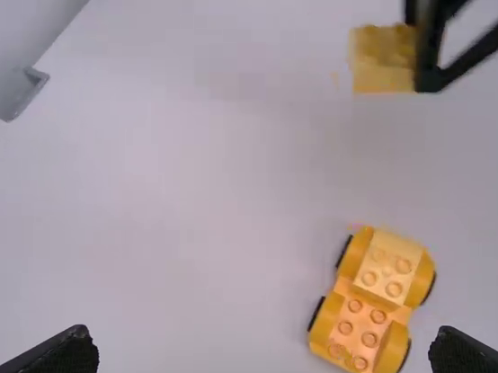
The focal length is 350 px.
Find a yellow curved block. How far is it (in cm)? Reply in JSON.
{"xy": [386, 271], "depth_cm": 21.6}
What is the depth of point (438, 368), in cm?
9.2
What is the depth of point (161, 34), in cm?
37.1
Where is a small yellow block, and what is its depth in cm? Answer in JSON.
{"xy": [382, 51], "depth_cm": 17.5}
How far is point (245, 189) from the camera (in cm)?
29.2
